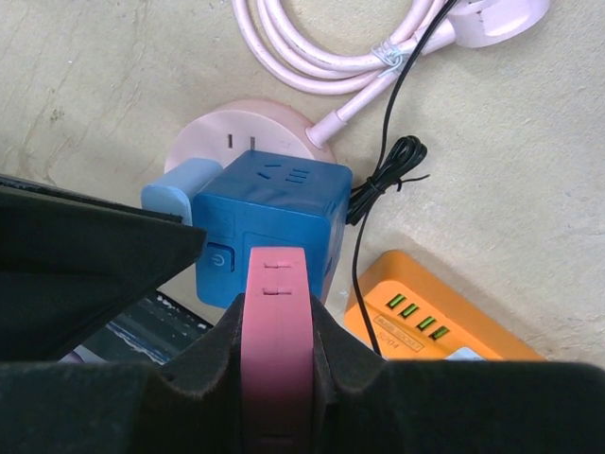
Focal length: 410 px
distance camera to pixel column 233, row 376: 0.088 metres
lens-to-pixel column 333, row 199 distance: 0.172 metres
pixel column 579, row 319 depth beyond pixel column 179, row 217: 0.059 metres
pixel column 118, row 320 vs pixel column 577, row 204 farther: pixel column 118, row 320
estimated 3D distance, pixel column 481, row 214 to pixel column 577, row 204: 0.045 metres
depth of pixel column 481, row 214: 0.231 metres
